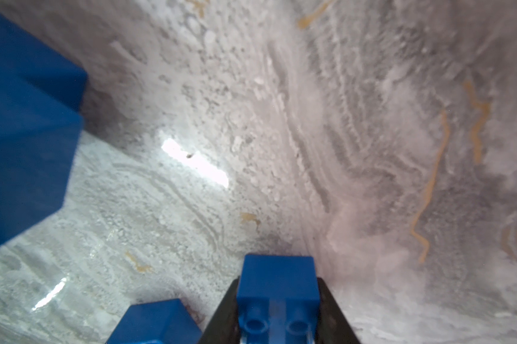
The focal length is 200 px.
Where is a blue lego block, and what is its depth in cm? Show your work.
Location: (277, 293)
Opposite edges: (237, 304), (318, 307)
Apparent size = √((318 - 237)² + (307 - 304)²) = 81 px
True size ≈ 3.1 cm
Depth = focal length × true size / apparent size = 200 × 3.1 / 81 = 7.7 cm
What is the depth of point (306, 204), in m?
0.081
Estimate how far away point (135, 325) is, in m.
0.101
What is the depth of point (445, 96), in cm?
6.3
